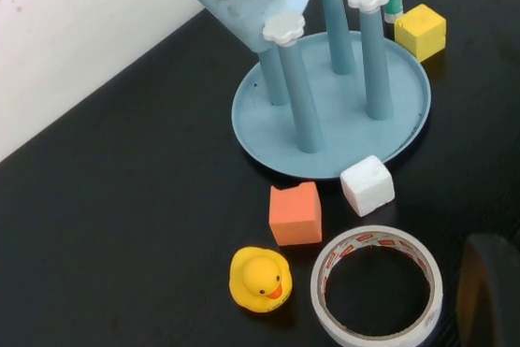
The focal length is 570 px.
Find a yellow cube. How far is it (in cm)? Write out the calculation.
Position in the image: (421, 26)
Endpoints: (402, 15), (442, 48)
Apparent size = sqrt((442 - 402)^2 + (48 - 15)^2) = 52 px
Actual size ≈ 5.4 cm
Distance = focal length * actual size / apparent size = 570 * 5.4 / 52 = 59.2 cm
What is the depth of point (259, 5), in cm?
43.1
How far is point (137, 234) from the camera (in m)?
0.488
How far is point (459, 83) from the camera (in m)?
0.551
